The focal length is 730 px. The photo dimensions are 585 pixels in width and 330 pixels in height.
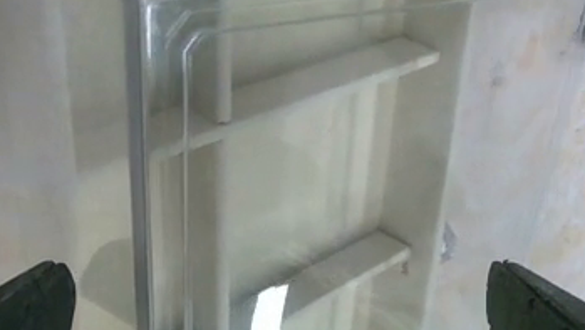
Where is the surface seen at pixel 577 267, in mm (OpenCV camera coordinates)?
(196, 71, 501)

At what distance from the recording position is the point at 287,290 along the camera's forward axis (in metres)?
0.246

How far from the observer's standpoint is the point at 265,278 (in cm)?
23.8

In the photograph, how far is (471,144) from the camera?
1.195 feet

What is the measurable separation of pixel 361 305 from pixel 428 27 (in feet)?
0.351

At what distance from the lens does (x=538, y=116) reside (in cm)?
39.2

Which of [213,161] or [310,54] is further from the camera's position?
[310,54]

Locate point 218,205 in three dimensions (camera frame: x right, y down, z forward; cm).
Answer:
(-2.0, 1.1, 19.6)

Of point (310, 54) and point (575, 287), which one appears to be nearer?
point (310, 54)

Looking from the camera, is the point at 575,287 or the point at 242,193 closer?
the point at 242,193

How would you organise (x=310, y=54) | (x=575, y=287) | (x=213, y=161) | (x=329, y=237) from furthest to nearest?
(x=575, y=287)
(x=329, y=237)
(x=310, y=54)
(x=213, y=161)

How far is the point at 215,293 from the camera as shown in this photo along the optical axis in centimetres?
20.7

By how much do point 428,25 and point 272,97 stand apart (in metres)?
0.063

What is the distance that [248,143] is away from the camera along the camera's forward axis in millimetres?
212

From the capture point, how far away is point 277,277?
242 mm

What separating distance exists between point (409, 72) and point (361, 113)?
21 mm

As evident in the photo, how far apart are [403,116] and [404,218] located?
3.8cm

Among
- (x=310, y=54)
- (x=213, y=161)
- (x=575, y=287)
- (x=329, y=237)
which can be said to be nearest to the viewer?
(x=213, y=161)

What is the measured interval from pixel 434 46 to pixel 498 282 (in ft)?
0.369

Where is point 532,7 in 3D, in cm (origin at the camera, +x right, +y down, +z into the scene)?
(11.7, -7.7, 35.7)

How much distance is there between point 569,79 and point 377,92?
19.8 centimetres

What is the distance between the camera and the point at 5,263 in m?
0.205

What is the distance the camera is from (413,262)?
26.6cm
